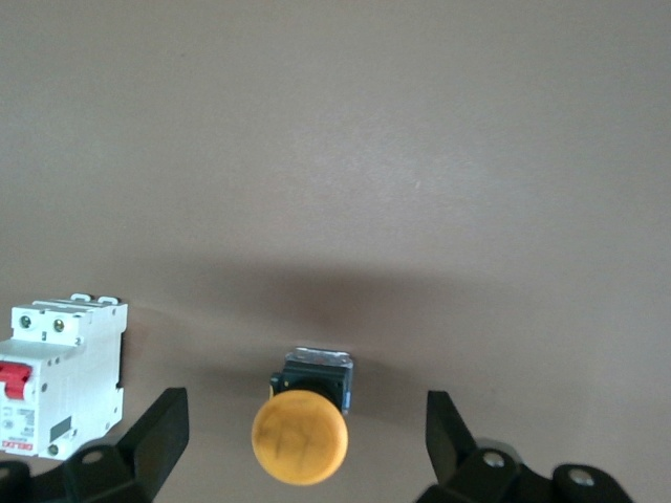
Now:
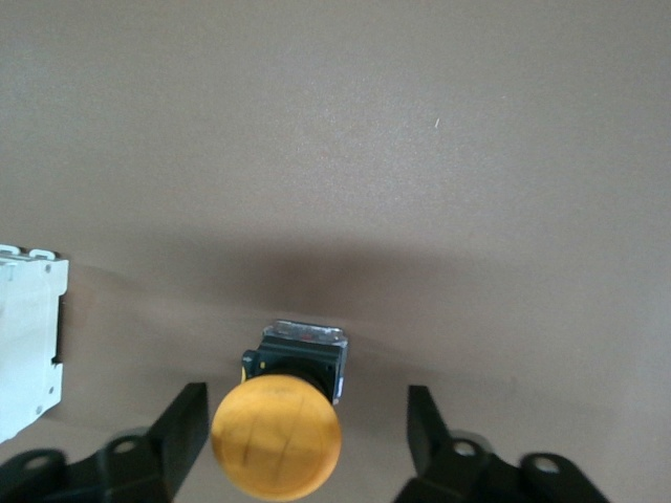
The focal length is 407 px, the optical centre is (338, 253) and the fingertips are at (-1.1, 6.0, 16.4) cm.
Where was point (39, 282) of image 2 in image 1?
[108, 323]
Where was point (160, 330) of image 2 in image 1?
[202, 357]
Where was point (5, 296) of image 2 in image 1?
[87, 336]
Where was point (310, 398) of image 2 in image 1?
[323, 407]
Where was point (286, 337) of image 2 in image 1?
[304, 361]
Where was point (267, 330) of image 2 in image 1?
[289, 356]
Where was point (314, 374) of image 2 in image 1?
[326, 389]
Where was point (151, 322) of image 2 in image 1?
[194, 350]
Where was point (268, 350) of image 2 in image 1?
[290, 372]
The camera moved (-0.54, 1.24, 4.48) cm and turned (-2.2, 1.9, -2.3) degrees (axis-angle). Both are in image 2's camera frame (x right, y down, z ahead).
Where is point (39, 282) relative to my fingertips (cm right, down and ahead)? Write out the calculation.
Match in image 1: (108, 323)
Lens distortion: small
With the camera's turn undone = (108, 323) rotated by (2.2, -1.9, 2.3) degrees = (89, 299)
Parallax in x = 89 − 39 = 50 px
Pixels from centre = 89 − 338 = -249 px
Depth = (focal length × move right − pixels from centre × move ahead) ÷ parallax = (407 × (-0.54) − (-249) × 4.48) ÷ 50 = (-219.78 − (-1115.52)) ÷ 50 = 895.74 ÷ 50 = 17.9 cm
Right of the camera ≈ -13.3 cm
Down from the camera ≈ 1.3 cm
Offset = (right, down, depth) − fingertips = (-13.3, 1.3, 17.9) − (-1.1, 6.0, 16.4) = (-12.2, -4.7, 1.5) cm
If I closed now, would that point be between the fingertips? no
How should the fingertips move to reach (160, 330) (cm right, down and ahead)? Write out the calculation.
Match in image 1: (202, 357)
Lens distortion: small
With the camera's turn undone = (202, 357) rotated by (2.2, -1.9, 2.3) degrees = (184, 336)
Parallax in x = 184 − 160 = 24 px
Pixels from centre = 184 − 338 = -154 px
Depth = (focal length × move right − pixels from centre × move ahead) ÷ parallax = (407 × (-0.54) − (-154) × 4.48) ÷ 24 = (-219.78 − (-689.92)) ÷ 24 = 470.14 ÷ 24 = 19.6 cm
Right of the camera = (x − centre x) × depth ÷ focal length = (160 − 338) × 19.6 ÷ 407 = -8.6 cm
Down from the camera = (y − centre y) × depth ÷ focal length = (330 − 253) × 19.6 ÷ 407 = 3.7 cm
Offset = (right, down, depth) − fingertips = (-8.6, 3.7, 19.6) − (-1.1, 6.0, 16.4) = (-7.5, -2.3, 3.2) cm
If I closed now, would that point be between the fingertips? no
